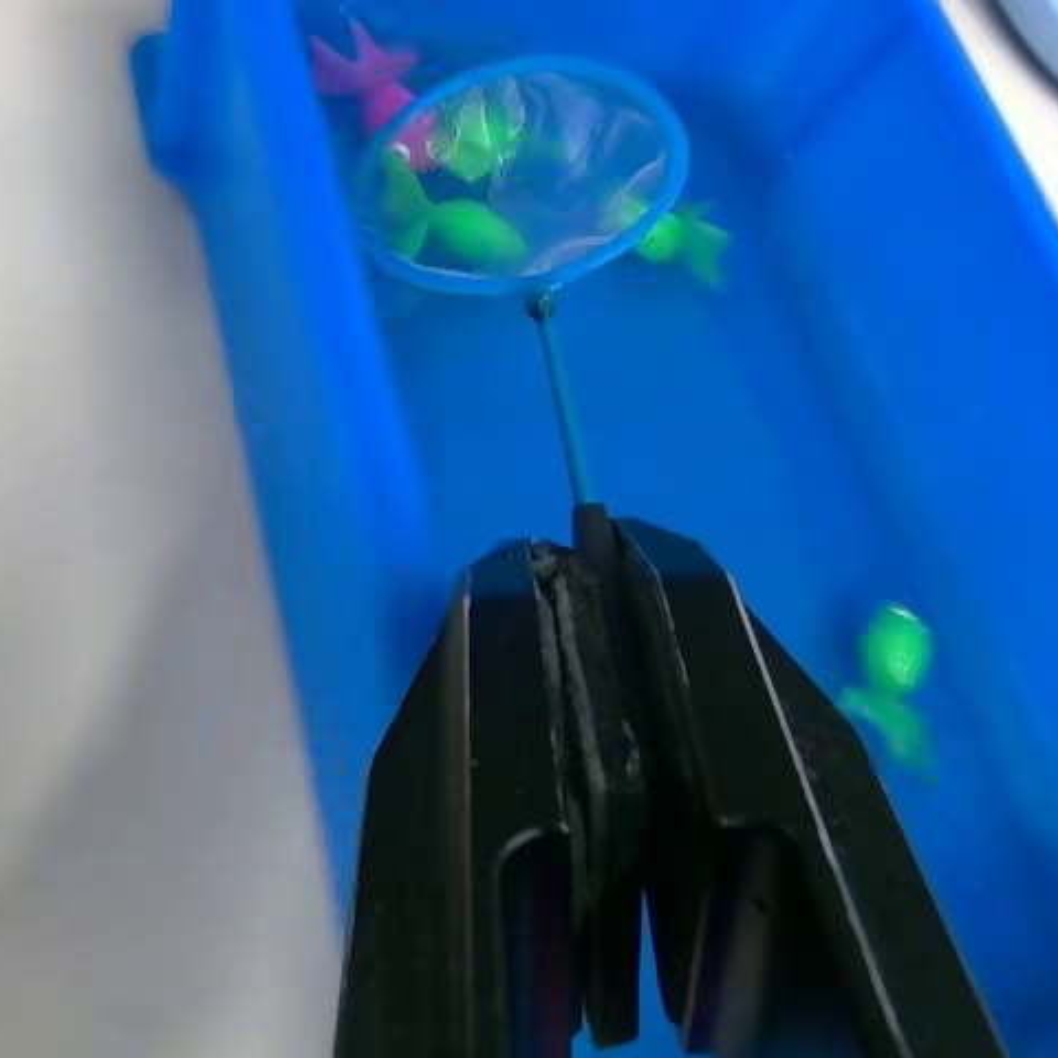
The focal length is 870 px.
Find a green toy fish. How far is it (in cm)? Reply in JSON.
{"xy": [474, 232], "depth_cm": 19.7}
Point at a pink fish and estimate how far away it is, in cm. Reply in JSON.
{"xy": [371, 76], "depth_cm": 21.7}
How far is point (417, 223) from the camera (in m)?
0.196
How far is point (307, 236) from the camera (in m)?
0.125
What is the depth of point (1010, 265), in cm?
21.9
